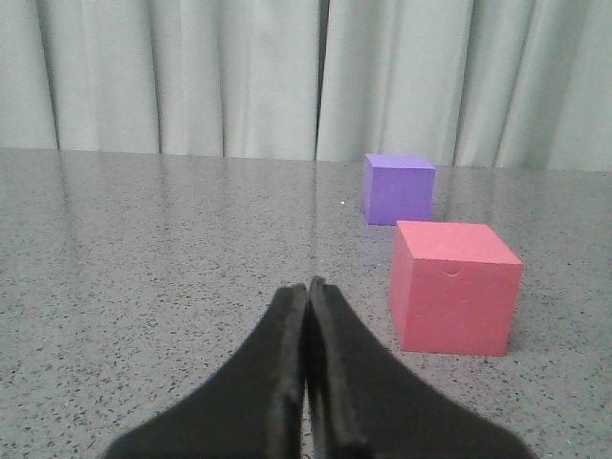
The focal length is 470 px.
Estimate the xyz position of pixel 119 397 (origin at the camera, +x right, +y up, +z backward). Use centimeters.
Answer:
(-9.3, -9.3, -23.3)

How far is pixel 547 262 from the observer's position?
40.2 cm

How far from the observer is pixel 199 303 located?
318 mm

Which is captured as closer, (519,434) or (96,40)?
(519,434)

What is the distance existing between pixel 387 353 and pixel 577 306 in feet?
1.011

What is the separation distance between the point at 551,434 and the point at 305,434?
0.375 ft

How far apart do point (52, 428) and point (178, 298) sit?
0.119 meters

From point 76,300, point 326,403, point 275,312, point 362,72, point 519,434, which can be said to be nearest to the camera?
point 326,403

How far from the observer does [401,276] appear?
291 mm

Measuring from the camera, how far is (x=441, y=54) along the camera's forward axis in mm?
665

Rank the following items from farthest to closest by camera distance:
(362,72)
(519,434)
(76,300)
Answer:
(362,72) → (76,300) → (519,434)

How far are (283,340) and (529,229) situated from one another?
449 mm

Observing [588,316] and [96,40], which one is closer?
[588,316]

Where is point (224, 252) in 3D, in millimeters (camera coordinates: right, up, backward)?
(-70, -38, -396)

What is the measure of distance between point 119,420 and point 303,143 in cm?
54.8

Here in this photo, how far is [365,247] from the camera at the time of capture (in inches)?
16.50

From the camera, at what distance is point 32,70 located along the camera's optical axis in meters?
0.680

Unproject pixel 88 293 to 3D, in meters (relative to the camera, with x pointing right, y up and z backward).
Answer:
(-0.151, -0.059, -0.327)

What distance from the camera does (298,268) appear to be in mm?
374

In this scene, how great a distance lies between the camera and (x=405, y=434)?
0.197 ft

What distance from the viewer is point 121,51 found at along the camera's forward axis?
668 millimetres

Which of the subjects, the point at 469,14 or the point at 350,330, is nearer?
the point at 350,330

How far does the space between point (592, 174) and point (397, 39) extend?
35.2cm
